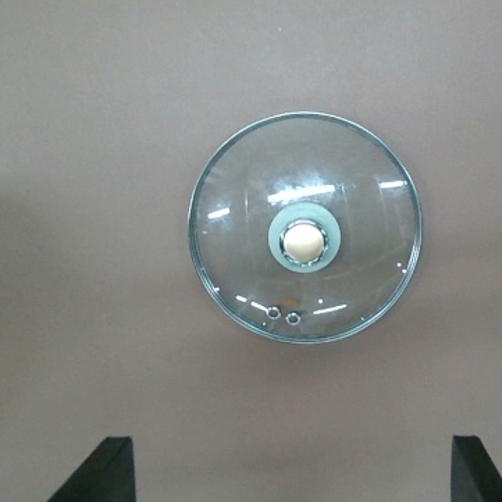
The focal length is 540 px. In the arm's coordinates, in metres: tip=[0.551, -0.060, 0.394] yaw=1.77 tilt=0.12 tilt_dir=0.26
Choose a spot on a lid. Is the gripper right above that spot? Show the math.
Lid: at (306, 221)
Going straight down, the gripper lands at: (314, 233)
Gap right in the picture ≈ -0.007 m
Gap up in the picture ≈ 0.010 m
Picture right, in the arm's axes = (cos(yaw), sin(yaw)) = (cos(1.77), sin(1.77)) = (-0.198, 0.980)
Picture up, in the arm's axes = (-sin(yaw), cos(yaw)) = (-0.980, -0.198)
Move = gap right × picture right + gap up × picture up = -0.007 × (-0.198, 0.980) + 0.010 × (-0.980, -0.198) = (-0.008, -0.009) m
New position = tip + move = (0.551, -0.060) + (-0.008, -0.009) = (0.543, -0.069) m
Distance to move = √((-0.008)² + (-0.009)²) = 0.012 m
Lined up (within 0.02 m)? 0.012 < 0.02, so yes
